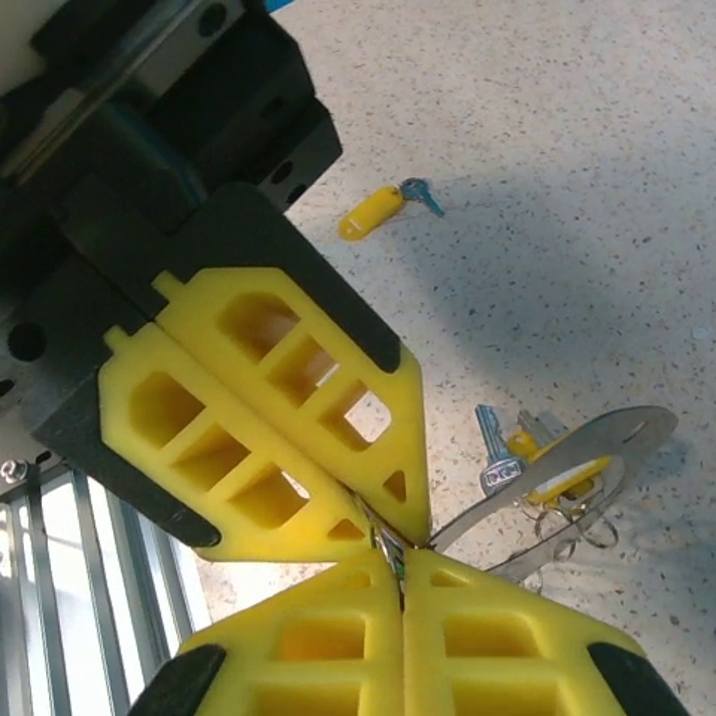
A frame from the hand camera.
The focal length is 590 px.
[request] When swapping the loose yellow-headed key at (369,214) and the silver key at (490,448), which object travels toward the left of the frame: the silver key at (490,448) or the loose yellow-headed key at (369,214)?
[reply] The silver key
[request] Someone behind the camera is looking at the silver key at (490,448). Which way should they turn their head to see the loose yellow-headed key at (369,214), right or left?
[reply] Left
